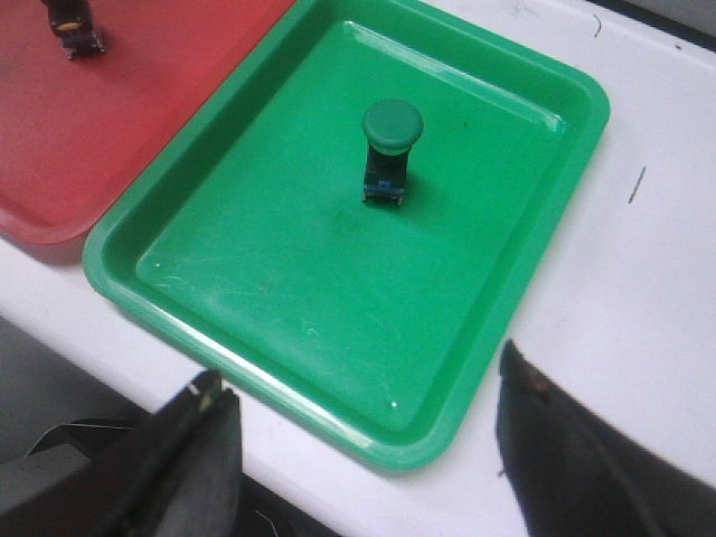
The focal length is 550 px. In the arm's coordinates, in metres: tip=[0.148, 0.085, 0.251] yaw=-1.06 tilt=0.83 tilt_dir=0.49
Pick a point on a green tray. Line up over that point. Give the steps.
Green tray: at (356, 313)
Going straight down, the gripper lands at: (360, 491)
Offset right in the image: about -0.001 m
Offset up in the image: about 0.109 m
Image right, in the arm's axes = (cos(yaw), sin(yaw)) = (cos(-1.06), sin(-1.06)) = (0.489, -0.872)
Image up, in the arm's axes = (-sin(yaw), cos(yaw)) = (0.872, 0.489)
Move = offset right * image right + offset up * image up = -0.001 * (0.489, -0.872) + 0.109 * (0.872, 0.489) = (0.095, 0.054) m
Target = tip + move = (0.148, 0.085) + (0.095, 0.054) = (0.243, 0.139) m
Distance to move = sqrt(0.095^2 + 0.054^2) = 0.109 m
Lined up before moving (within 0.02 m)? 0.109 >= 0.02, so no
